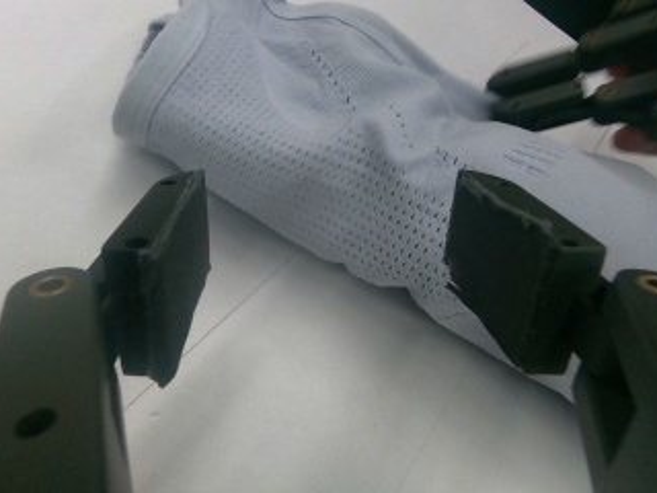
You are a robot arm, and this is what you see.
So is the surface at (126, 309) further from the camera than 0.04 m, would you say?
=> yep
Could you estimate how far the surface at (243, 44) is from the camera (m)? Round it.
=> 0.19 m
Need depth of the surface at (191, 364) from the camera. Measure in m. Round it.
=> 0.16 m
What's the depth to the surface at (524, 385) (m)? Round it.
=> 0.22 m
Out of the surface at (44, 204) and the surface at (563, 95), which one is the farther away?
=> the surface at (563, 95)
What distance is the surface at (159, 436) from the camera at (m)? Round it.
=> 0.15 m
